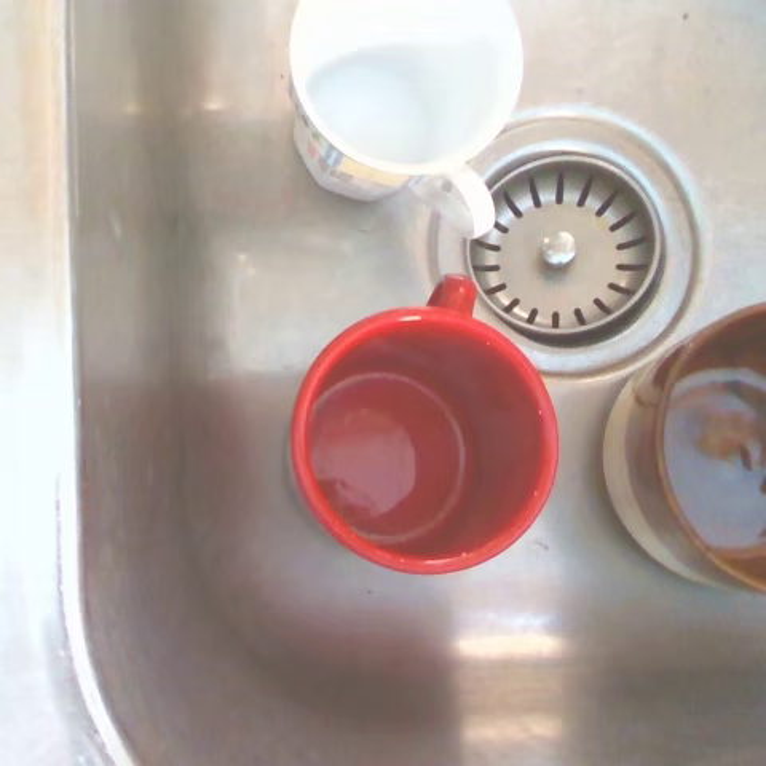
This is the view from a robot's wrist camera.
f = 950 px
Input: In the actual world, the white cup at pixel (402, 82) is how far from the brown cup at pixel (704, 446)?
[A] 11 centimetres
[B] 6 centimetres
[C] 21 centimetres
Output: C
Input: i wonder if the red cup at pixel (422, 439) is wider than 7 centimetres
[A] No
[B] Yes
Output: B
